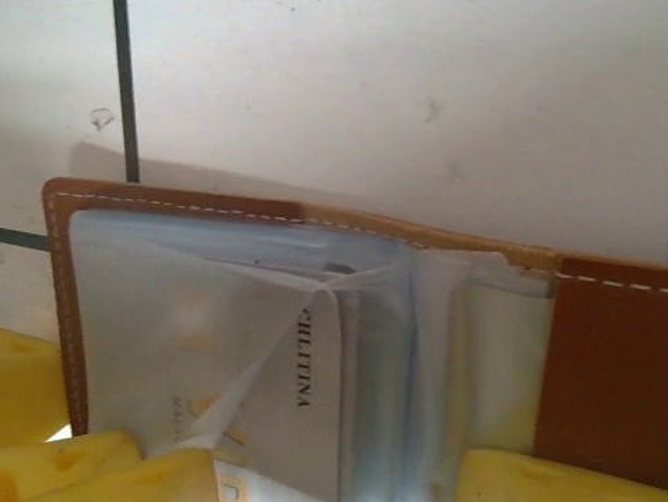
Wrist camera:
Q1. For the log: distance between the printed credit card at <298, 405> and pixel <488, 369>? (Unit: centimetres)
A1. 3.1 cm

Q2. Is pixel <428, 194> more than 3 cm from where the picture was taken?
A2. Yes

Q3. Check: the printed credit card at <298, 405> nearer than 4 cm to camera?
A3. No

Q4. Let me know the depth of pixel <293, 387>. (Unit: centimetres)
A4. 8.8 cm

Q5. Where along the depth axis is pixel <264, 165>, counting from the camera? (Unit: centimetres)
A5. 9.8 cm

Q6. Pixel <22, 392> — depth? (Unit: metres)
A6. 0.120 m

